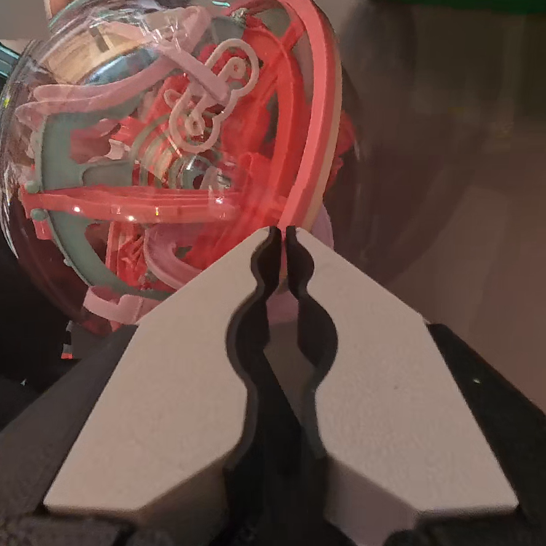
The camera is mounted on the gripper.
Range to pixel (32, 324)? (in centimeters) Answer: 43.1 cm
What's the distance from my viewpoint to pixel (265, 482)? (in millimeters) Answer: 244 mm
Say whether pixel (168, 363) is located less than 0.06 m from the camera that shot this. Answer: no
